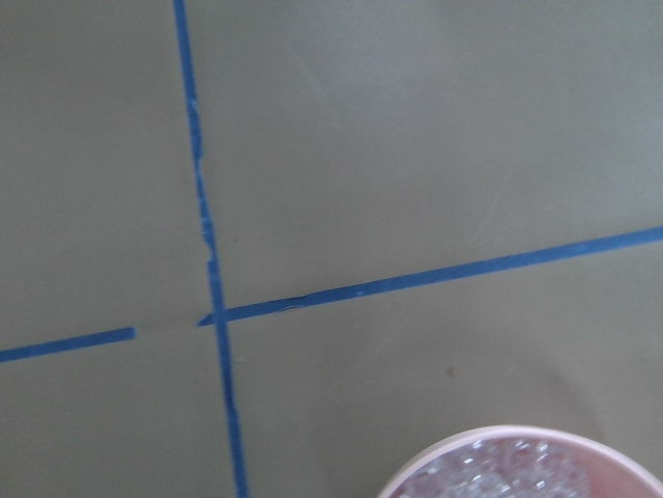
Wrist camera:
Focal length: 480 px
Work out how far point (51, 70) is from the camera's viewpoint.
=> 0.424 m.
Looking at this photo, what's the depth of point (104, 257)?
=> 0.400 m.
How far apart, point to point, are point (611, 121) and point (304, 187)?
=> 0.243 m.
Point (611, 121) is how far from the camera?
=> 0.367 m.
